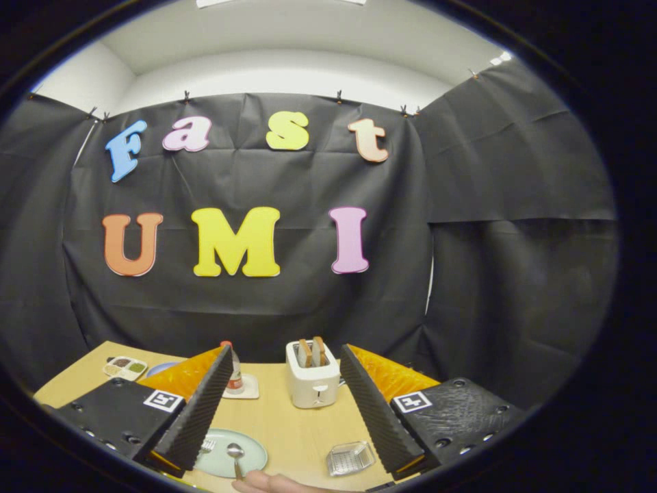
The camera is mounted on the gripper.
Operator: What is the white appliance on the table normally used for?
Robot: Toasting bread
Operator: Calculate the distance from the surface at (x=184, y=195) to the spot located at (x=246, y=389).
Robot: Roughly 86.3cm.
Operator: Say which is nearer to the lens: the surface at (x=413, y=146) or the white toaster located at (x=312, y=383).
Robot: the white toaster located at (x=312, y=383)
Operator: Which is farther away in this picture, the spot located at (x=246, y=389) or the surface at (x=184, y=195)?
Robot: That's the surface at (x=184, y=195).
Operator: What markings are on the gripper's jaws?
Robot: Each jaw has a square black-and-white marker on it.
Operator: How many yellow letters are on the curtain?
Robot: Two
Operator: How far into the scene is the surface at (x=243, y=237), counting from the camera?
Robot: About 80.4cm.
